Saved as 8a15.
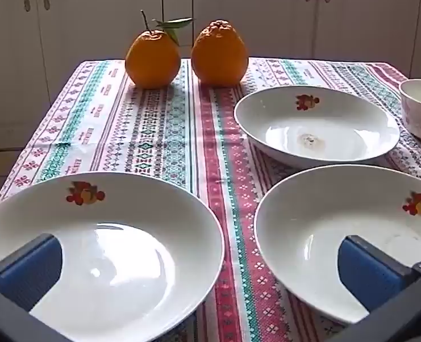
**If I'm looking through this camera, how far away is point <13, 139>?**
1.332 meters

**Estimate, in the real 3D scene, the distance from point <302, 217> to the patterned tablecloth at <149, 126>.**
0.233 meters

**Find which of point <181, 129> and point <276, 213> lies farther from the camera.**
Point <181, 129>

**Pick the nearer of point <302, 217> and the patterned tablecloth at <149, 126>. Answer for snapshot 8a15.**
Point <302, 217>

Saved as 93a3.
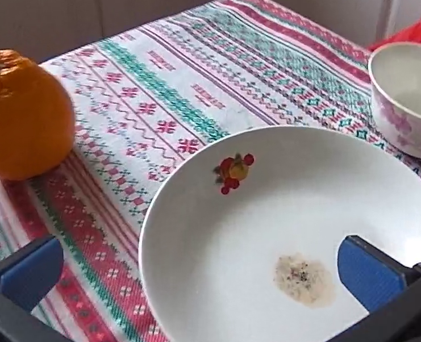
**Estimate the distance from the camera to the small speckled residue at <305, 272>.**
0.247 meters

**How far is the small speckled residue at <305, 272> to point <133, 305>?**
0.103 meters

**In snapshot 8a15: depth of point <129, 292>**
0.278 meters

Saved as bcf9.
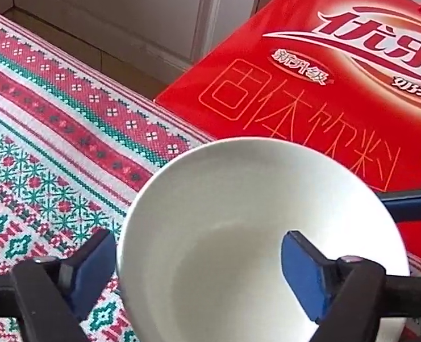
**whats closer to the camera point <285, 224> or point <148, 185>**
Point <148, 185>

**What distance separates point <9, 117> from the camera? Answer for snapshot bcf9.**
0.232 meters

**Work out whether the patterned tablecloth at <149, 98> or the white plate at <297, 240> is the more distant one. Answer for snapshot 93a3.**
The patterned tablecloth

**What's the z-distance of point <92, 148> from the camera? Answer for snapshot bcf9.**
0.230 meters

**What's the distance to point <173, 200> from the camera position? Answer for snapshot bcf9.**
0.161 meters

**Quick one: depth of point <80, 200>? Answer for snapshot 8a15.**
0.343 meters

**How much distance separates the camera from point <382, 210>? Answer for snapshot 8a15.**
0.348 meters

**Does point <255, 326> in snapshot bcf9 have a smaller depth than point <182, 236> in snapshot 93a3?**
Yes

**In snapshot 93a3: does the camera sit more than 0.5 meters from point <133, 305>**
No

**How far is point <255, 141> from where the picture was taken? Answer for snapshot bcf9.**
0.172 meters

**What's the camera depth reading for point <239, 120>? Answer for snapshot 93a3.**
0.339 meters

